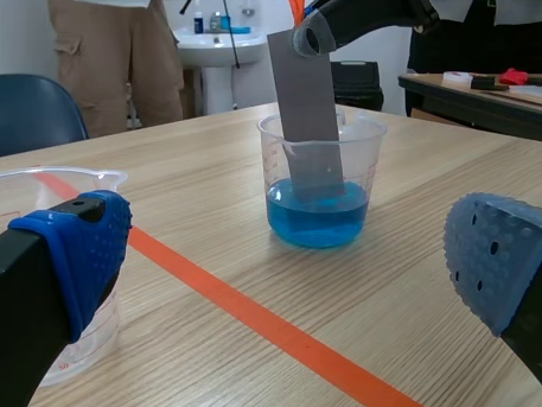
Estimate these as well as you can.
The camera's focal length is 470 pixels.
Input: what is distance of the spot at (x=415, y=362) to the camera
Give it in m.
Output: 0.241
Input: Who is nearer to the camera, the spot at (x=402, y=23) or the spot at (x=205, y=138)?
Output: spot at (x=402, y=23)
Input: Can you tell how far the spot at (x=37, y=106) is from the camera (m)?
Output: 0.662
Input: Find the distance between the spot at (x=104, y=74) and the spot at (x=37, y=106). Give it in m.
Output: 0.482
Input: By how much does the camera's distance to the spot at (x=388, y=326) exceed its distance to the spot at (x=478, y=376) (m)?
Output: 0.036
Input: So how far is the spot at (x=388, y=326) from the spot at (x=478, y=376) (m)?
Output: 0.053
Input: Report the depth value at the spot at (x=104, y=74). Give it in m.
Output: 1.109
